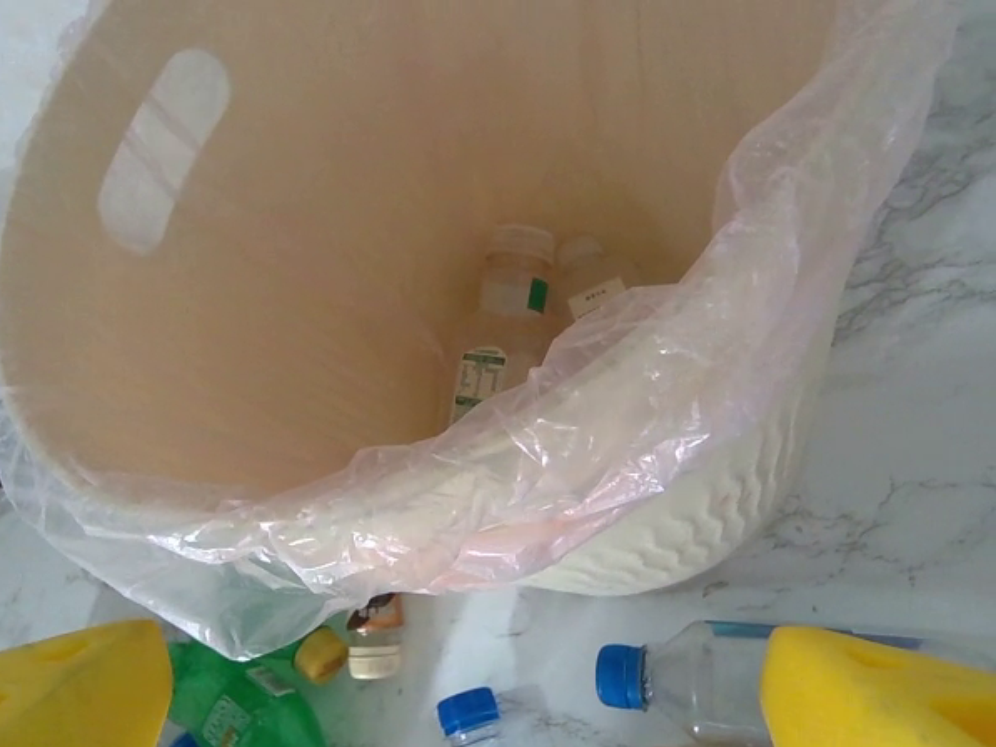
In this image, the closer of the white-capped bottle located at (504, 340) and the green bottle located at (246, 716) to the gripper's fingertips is the white-capped bottle.
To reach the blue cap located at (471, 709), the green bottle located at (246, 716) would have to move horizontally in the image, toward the right.
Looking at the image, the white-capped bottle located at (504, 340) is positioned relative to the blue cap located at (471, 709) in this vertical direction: up.
